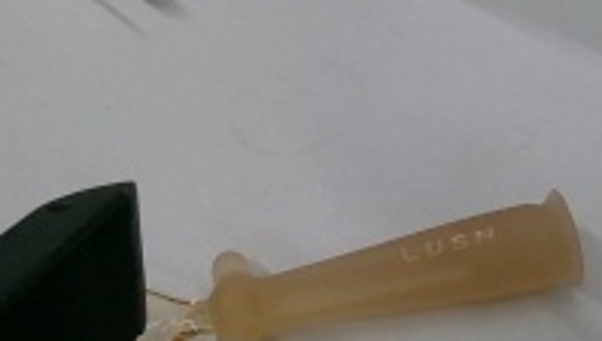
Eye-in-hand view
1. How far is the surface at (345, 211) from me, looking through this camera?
~16.5cm.
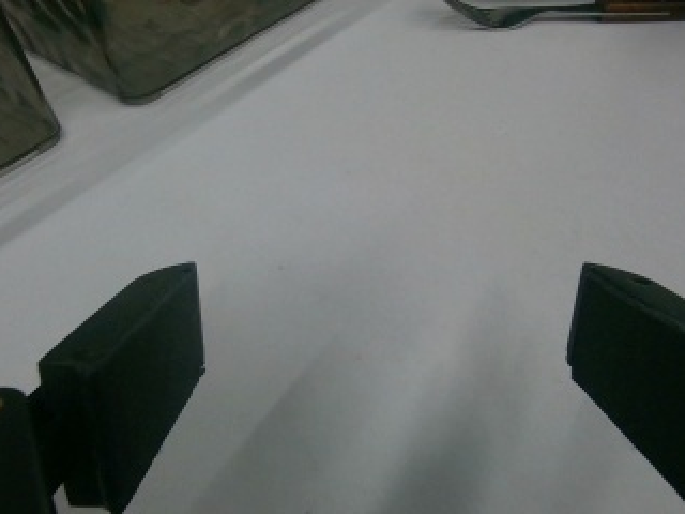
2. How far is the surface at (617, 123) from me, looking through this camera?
~21.2cm.
